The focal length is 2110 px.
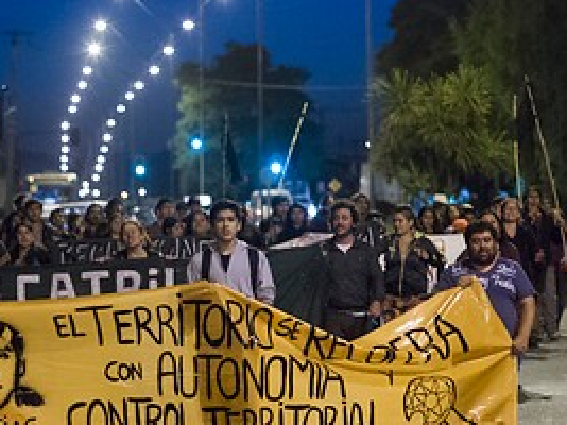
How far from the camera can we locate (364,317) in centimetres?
1448

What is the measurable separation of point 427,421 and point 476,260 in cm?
150

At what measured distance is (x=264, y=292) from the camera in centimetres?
1303

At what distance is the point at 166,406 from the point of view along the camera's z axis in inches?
468

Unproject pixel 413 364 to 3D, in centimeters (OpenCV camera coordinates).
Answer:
(75, 88, 1222)

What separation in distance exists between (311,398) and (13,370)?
1706mm

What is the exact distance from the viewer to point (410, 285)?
53.4 feet

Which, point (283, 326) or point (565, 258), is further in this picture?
point (565, 258)

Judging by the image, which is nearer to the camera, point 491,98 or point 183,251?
point 183,251

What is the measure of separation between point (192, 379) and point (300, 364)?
2.04ft

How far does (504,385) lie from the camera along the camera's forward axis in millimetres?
12429

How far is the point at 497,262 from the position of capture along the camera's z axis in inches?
525

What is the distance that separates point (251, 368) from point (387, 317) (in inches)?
120

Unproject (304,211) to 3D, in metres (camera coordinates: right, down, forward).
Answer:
(0.26, -0.01, 25.68)

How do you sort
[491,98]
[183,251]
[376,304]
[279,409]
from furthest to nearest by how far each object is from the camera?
[491,98] > [183,251] > [376,304] > [279,409]

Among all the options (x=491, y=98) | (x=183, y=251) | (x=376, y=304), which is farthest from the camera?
(x=491, y=98)

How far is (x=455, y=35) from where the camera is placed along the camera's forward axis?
261ft

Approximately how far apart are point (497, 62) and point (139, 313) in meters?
63.4

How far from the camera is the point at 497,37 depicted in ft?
246

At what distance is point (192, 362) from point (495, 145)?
5784cm

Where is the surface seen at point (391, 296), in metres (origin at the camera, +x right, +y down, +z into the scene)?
(0.80, 0.62, 15.63)

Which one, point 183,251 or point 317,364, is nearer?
point 317,364

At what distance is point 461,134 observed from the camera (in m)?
69.6
